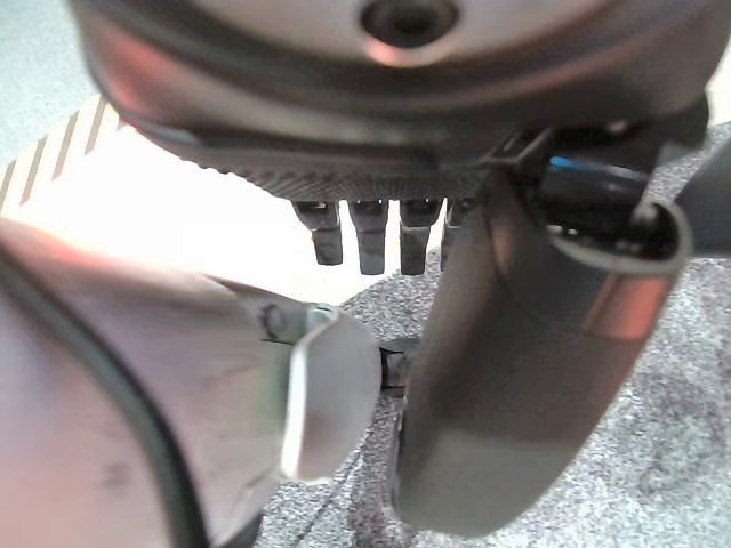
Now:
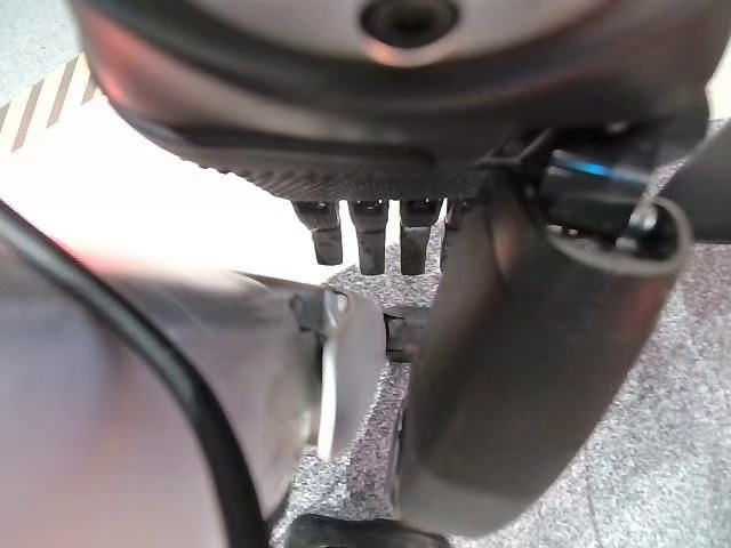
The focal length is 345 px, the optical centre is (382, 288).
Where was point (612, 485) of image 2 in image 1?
[642, 526]
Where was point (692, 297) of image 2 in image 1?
[712, 315]
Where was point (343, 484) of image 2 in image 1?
[349, 531]
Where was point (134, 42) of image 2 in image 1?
on the gripper
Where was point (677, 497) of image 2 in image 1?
[715, 535]
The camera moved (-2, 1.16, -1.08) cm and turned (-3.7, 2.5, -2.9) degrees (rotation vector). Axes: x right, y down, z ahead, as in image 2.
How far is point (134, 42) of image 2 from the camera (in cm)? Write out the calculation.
Same point in image 1: it moves with the camera, so can't triangulate
Depth by eye: about 4.4 cm
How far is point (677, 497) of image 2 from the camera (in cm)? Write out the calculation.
Same point in image 1: (715, 535)
Lens distortion: too large to triangulate
Depth by eye: about 39.1 cm
